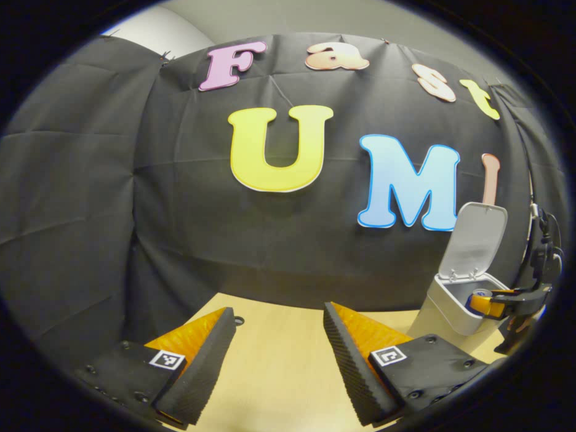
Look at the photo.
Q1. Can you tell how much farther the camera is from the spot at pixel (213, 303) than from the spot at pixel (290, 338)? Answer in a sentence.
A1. The range offset of the spot at pixel (213, 303) beyond the spot at pixel (290, 338) is 0.153 m.

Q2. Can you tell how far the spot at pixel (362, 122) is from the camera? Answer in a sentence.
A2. The distance between the lens and the spot at pixel (362, 122) is 0.562 m.

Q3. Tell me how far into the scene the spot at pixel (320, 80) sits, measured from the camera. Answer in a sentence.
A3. The camera's distance to the spot at pixel (320, 80) comes out to 0.570 m.

